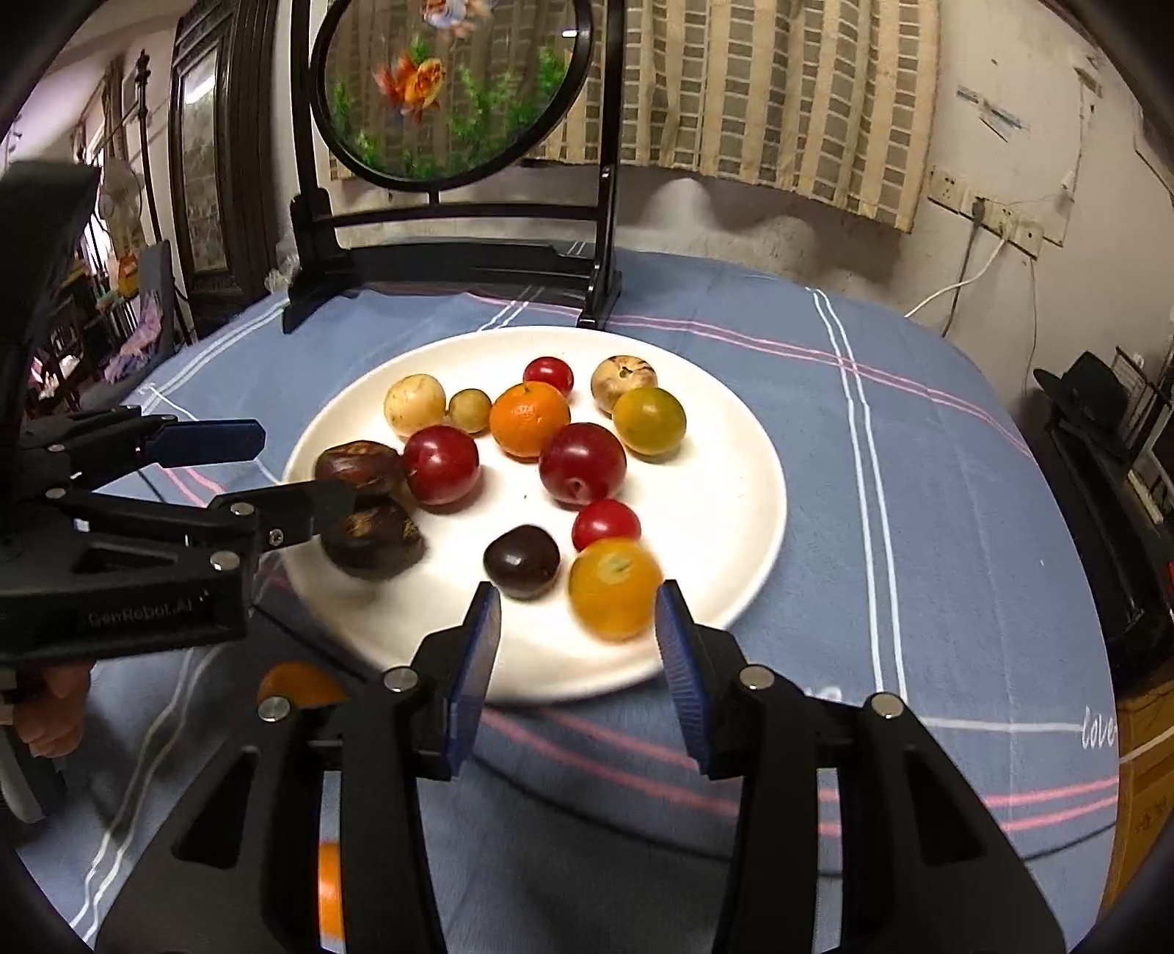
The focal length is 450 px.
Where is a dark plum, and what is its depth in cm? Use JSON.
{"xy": [521, 559], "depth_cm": 17.5}
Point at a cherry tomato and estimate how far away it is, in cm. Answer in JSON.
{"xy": [605, 522], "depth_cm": 18.8}
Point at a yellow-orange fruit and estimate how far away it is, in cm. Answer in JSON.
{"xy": [615, 586], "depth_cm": 15.3}
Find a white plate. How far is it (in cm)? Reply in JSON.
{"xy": [734, 470], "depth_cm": 22.8}
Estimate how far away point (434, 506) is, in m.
0.223
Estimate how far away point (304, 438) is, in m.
0.215
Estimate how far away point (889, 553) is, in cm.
19.8
